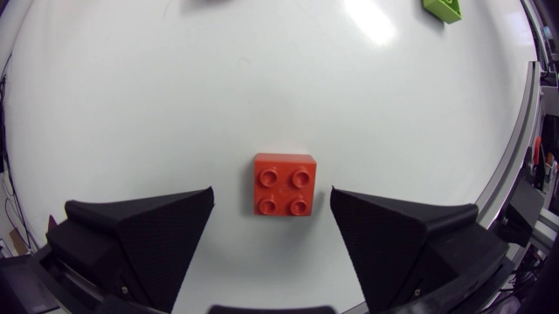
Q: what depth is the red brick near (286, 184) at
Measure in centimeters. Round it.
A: Depth: 10 cm.
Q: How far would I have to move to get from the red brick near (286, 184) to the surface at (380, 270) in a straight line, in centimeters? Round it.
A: Just about 6 cm.
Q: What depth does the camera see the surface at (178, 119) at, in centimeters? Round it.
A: Estimated at 12 cm.
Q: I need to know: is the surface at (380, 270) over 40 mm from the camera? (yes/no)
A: Yes.
